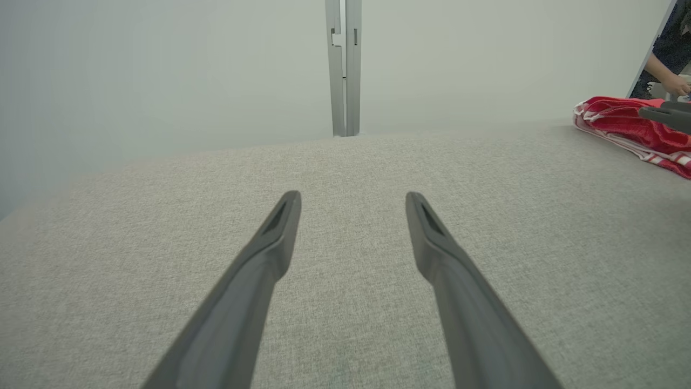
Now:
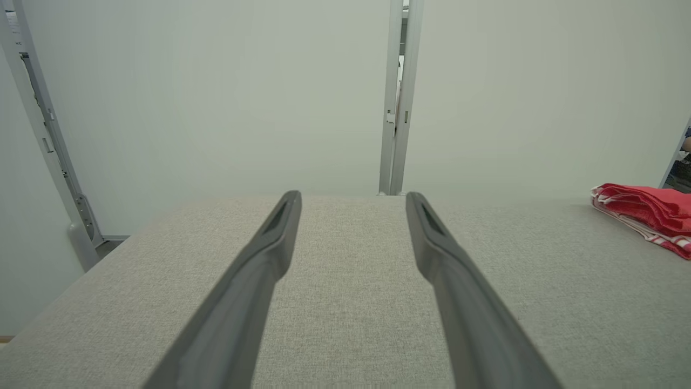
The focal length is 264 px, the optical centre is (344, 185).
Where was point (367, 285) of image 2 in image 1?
[304, 270]
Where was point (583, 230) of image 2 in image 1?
[573, 155]
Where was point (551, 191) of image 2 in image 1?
[518, 116]
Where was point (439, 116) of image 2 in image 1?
[395, 33]
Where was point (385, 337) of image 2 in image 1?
[331, 357]
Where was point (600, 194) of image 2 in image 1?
[586, 111]
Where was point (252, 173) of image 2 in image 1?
[172, 127]
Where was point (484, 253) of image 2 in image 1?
[464, 198]
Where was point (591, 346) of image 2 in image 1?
[619, 316]
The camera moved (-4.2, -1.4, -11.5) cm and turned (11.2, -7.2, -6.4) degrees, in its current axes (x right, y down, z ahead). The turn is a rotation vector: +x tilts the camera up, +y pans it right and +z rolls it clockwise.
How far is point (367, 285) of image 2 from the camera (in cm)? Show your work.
Match in image 1: (304, 270)
Lens distortion: small
With the camera's turn undone = (304, 270) rotated by (-11.2, 7.2, 6.4) degrees = (323, 326)
Shift in x = 323 - 367 = -44 px
Pixels from centre = 323 - 344 = -21 px
Depth = (focal length * move right - pixels from centre * move ahead) / shift = (264 * (-4.2) - (-21) * (-11.5)) / (-44) = (-1108.8 - 241.5) / (-44) = -1350.3 / (-44) = 30.7 cm
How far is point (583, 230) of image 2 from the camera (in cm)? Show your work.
Match in image 1: (573, 155)
Lens distortion: too large to triangulate
Estimated depth ~ 42.0 cm
